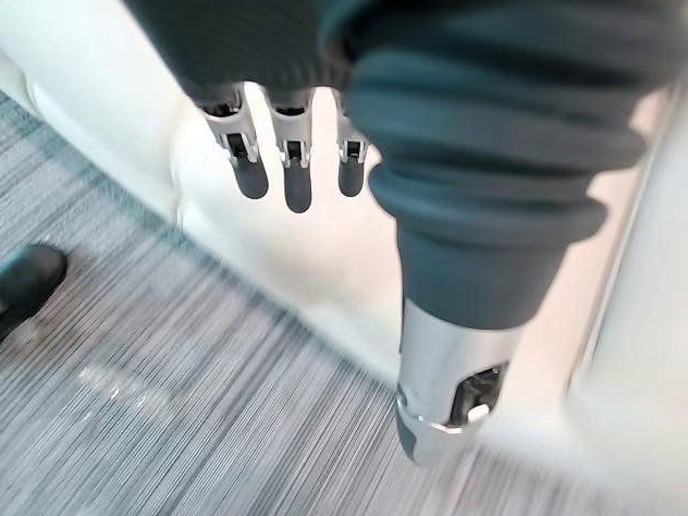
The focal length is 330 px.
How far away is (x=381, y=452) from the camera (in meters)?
0.61

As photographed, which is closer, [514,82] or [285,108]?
[514,82]

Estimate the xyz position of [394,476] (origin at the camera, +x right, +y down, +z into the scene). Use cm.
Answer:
(9.5, 41.0, 60.7)

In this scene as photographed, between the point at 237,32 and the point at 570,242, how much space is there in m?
0.07

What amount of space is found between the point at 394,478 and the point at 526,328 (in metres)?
0.50

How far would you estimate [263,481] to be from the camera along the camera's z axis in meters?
0.54

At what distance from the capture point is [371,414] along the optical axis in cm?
61.7

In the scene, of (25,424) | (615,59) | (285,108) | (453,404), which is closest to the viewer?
(615,59)

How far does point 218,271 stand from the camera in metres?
0.58

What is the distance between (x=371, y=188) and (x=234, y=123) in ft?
0.24

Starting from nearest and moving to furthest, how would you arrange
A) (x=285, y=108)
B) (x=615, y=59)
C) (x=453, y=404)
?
(x=615, y=59) → (x=453, y=404) → (x=285, y=108)

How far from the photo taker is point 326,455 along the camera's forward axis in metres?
0.58

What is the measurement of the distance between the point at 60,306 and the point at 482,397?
0.63 meters

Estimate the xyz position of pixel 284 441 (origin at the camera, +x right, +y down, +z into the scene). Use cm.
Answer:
(-10.2, 31.6, 56.2)

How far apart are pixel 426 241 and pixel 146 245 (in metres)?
0.60

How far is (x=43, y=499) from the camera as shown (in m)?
0.46

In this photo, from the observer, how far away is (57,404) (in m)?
0.48

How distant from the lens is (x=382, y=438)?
61.3 centimetres

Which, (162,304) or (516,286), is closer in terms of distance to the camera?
(516,286)

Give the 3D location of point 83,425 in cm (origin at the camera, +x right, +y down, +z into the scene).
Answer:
(-38.5, 24.7, 48.8)

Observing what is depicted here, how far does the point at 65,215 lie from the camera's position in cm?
53.0

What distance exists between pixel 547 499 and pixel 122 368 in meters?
0.90
